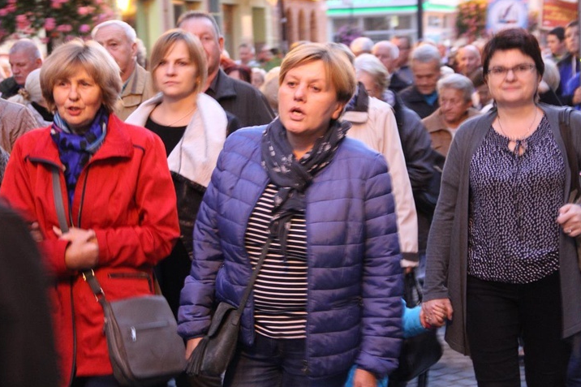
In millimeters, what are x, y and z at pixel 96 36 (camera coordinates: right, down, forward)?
(-1261, -1022, 11277)

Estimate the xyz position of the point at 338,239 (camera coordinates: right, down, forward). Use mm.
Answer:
(167, 160, 5998)

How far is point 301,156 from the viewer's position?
20.7 feet

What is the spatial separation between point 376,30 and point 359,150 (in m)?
66.9

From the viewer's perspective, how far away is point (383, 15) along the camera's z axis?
68.7 metres

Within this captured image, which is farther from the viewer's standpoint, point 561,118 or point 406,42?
point 406,42

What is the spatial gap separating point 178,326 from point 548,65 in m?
8.62

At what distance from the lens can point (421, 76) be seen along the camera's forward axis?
15549 mm

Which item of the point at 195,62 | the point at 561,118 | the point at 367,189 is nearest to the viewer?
the point at 367,189

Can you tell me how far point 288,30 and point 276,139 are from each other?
63188mm

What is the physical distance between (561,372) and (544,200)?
31.1 inches

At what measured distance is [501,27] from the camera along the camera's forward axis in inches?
314

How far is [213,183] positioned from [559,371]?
198 centimetres

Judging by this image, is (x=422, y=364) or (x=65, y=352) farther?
(x=422, y=364)

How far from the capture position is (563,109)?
748cm

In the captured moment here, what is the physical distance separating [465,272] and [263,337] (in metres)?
1.61

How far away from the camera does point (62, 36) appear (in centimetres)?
1626

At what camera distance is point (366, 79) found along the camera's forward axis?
11050 mm

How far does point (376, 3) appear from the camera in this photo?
6449 centimetres

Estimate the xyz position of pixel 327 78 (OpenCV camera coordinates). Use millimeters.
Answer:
(133, -415, 6253)

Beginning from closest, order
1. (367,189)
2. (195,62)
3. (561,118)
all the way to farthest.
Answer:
(367,189) → (561,118) → (195,62)

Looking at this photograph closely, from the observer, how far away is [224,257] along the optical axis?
6489 millimetres

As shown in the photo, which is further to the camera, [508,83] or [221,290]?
[508,83]
